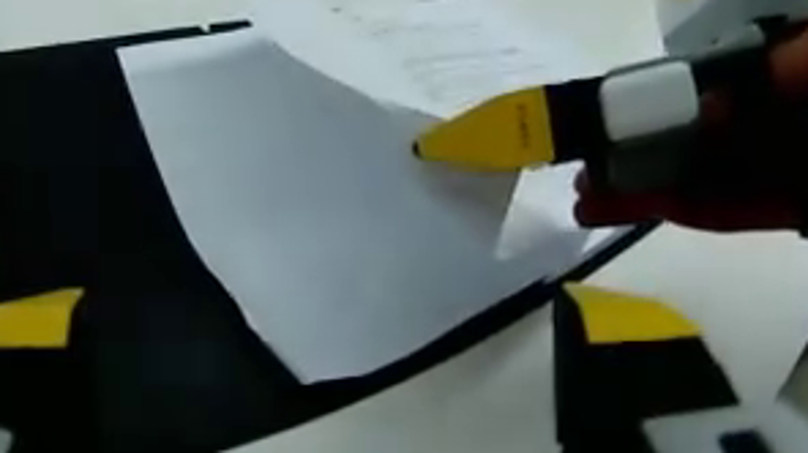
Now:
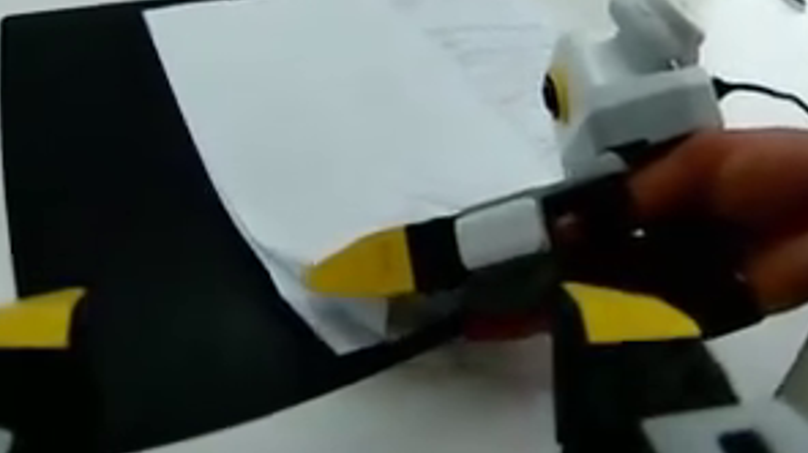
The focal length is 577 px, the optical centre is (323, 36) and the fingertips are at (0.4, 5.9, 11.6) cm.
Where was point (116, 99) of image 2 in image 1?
[89, 139]
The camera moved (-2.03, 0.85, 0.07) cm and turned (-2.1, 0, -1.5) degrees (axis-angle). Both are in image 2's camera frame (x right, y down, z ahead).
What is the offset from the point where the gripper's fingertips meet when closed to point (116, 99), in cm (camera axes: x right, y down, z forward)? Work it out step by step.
Same point in image 1: (89, 139)
Lens distortion: too large to triangulate
Depth by eye: about 33.3 cm
Right of the camera: about -12.6 cm
Down from the camera: about 3.9 cm
From the fingertips = (right, down, depth) - fingertips = (-12.6, 3.9, 33.3) - (0.4, 5.9, 11.6) = (-13.0, -2.0, 21.7) cm
Is that point where the fingertips would close? no
